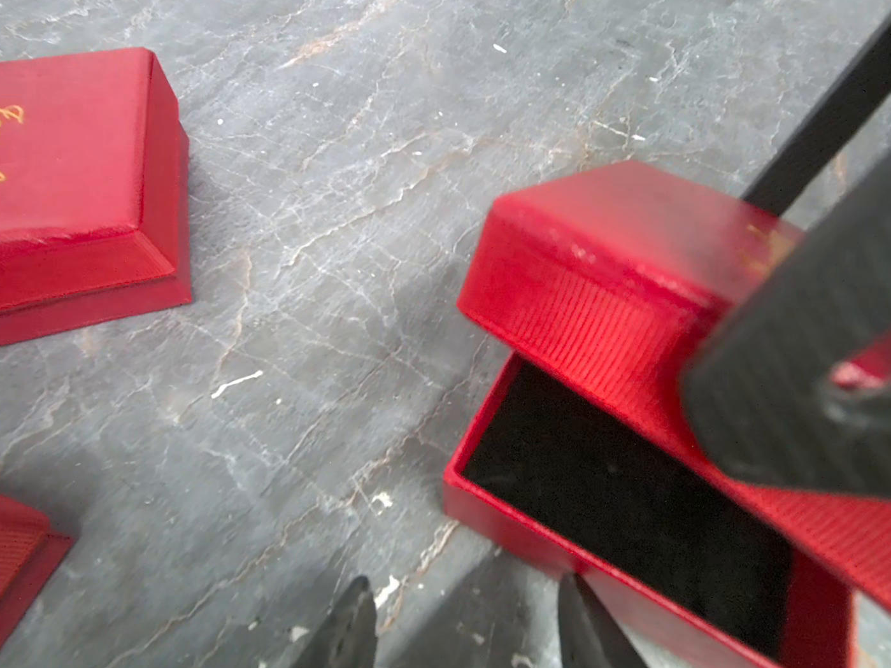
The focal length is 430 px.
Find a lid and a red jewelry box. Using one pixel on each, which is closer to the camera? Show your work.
Lid: at (616, 257), depth: about 5.7 cm
Red jewelry box: at (26, 230), depth: about 10.9 cm
Comparison: 5.7 < 10.9
Answer: lid
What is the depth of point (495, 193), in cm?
17.9
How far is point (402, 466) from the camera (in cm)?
12.5
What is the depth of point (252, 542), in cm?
11.3
